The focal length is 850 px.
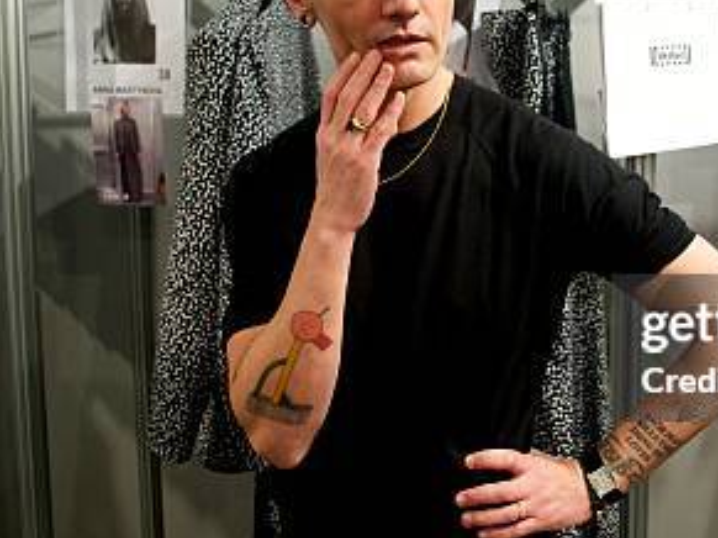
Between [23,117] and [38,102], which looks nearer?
[23,117]

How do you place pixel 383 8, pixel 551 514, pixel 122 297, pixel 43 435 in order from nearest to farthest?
pixel 383 8
pixel 551 514
pixel 43 435
pixel 122 297

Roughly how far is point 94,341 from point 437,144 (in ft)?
3.43

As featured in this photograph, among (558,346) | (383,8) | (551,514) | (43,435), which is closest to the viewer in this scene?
(383,8)

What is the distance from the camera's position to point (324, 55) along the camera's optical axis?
4.55ft

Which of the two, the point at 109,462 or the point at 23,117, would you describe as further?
the point at 109,462

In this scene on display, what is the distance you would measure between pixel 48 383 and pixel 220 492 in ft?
1.21

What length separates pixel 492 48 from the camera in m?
1.15

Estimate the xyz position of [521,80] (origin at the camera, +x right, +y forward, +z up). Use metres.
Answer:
(0.22, 1.13, 0.26)

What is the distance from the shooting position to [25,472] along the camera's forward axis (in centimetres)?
137

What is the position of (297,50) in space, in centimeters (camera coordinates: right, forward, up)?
(-9, 124, 32)

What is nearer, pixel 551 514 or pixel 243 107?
pixel 551 514

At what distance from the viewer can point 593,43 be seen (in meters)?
1.38

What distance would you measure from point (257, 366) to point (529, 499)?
0.97 feet

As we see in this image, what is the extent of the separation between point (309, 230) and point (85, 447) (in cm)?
112

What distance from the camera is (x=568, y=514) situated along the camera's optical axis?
88 centimetres

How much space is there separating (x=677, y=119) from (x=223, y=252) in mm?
635

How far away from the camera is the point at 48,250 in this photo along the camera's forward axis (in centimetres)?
163

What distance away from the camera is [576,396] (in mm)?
1155

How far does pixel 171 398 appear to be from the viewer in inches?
49.4

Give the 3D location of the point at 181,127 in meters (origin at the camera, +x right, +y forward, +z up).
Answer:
(-0.31, 1.54, 0.25)

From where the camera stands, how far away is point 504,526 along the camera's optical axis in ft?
2.77

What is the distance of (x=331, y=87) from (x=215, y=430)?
0.68m
